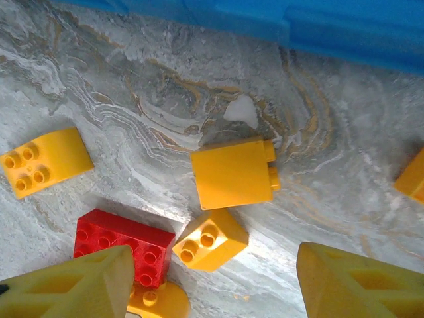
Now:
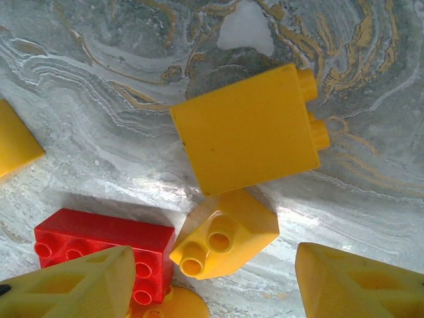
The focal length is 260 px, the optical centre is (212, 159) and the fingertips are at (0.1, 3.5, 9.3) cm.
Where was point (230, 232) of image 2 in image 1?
[215, 236]
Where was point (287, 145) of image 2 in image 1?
[255, 185]
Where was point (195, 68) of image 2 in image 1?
[207, 128]
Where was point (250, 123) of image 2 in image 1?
[235, 169]
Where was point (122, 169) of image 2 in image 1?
[146, 187]
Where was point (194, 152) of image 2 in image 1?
[200, 181]
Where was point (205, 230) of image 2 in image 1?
[199, 232]
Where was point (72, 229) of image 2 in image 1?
[104, 223]
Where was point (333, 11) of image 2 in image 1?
[295, 109]
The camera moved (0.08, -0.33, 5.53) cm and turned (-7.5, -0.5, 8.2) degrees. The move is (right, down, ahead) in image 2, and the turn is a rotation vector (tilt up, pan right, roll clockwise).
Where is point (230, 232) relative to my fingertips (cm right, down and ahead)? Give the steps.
Match in image 1: (215, 236)
Lens distortion: small
Corrected for the turn = (215, 236) rotated by (7.5, 0.5, -8.2) degrees = (225, 199)
Shift in y = 199 - 232 = -33 px
Pixels from centre = 199 - 159 = 40 px
Depth = (focal length * move down - pixels from centre * move ahead) / shift = (260 * (-0.33) - 40 * 5.53) / (-33) = (-85.8 - 221.2) / (-33) = -307 / (-33) = 9.3 cm
Right of the camera = (x - centre x) * depth / focal length = (230 - 212) * 9.3 / 260 = 0.6 cm
Down from the camera = (y - centre y) * depth / focal length = (232 - 159) * 9.3 / 260 = 2.6 cm
Offset = (right, down, depth) - fingertips = (0.6, 2.6, 9.3) - (0.1, 3.5, 9.3) = (0.5, -0.9, 0.0) cm
Between the fingers? yes
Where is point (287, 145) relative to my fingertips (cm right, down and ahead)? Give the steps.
Match in image 1: (255, 185)
Lens distortion: small
Corrected for the turn = (255, 185) rotated by (7.5, 0.5, -8.2) degrees = (258, 144)
Shift in x = 258 - 287 = -29 px
Pixels from centre = 258 - 212 = 46 px
Depth = (focal length * move right - pixels from centre * move ahead) / shift = (260 * 0.08 - 46 * 5.53) / (-29) = (20.8 - 254.38) / (-29) = -233.58 / (-29) = 8.1 cm
Right of the camera = (x - centre x) * depth / focal length = (287 - 212) * 8.1 / 260 = 2.3 cm
Down from the camera = (y - centre y) * depth / focal length = (145 - 159) * 8.1 / 260 = -0.4 cm
Offset = (right, down, depth) - fingertips = (2.3, -0.4, 8.1) - (0.1, 3.5, 9.3) = (2.2, -3.9, -1.2) cm
Between the fingers? no
